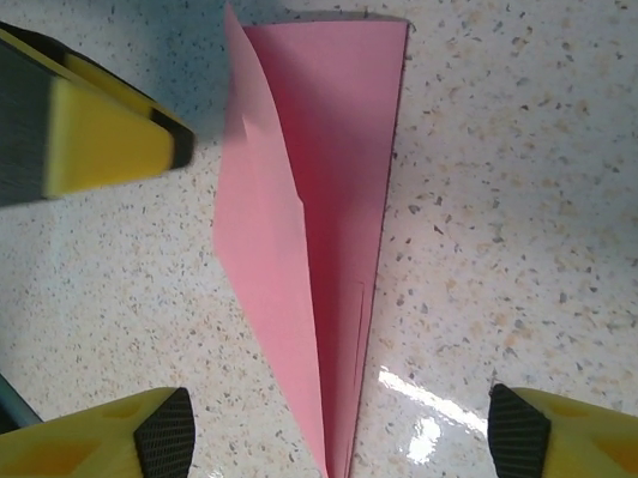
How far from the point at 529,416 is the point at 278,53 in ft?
0.573

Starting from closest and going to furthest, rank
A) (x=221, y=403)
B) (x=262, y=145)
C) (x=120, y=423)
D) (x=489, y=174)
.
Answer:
1. (x=120, y=423)
2. (x=489, y=174)
3. (x=262, y=145)
4. (x=221, y=403)

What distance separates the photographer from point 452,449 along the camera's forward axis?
163mm

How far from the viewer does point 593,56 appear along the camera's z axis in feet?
0.435

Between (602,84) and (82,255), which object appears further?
(82,255)

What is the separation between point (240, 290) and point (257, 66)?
0.101 meters

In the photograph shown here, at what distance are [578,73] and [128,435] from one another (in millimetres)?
146

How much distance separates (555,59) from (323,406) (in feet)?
0.497

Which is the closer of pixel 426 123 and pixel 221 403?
pixel 426 123

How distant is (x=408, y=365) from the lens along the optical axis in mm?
172

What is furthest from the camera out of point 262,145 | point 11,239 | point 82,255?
point 11,239

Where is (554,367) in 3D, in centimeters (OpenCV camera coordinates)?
(7.3, 4.0, 14.2)

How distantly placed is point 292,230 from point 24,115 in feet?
0.320

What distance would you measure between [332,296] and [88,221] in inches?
7.88

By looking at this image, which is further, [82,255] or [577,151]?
[82,255]

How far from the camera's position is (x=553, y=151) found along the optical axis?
0.459ft

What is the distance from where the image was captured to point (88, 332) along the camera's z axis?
0.314 metres

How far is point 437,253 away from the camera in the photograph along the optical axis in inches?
6.46

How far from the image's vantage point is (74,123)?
138 mm

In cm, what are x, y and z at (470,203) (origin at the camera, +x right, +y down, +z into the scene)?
(5.1, -1.2, 15.6)

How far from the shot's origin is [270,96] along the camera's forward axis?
18.6 cm

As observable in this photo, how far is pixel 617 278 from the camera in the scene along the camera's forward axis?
13.1cm

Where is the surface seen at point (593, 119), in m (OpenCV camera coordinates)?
(0.080, -0.035, 0.133)
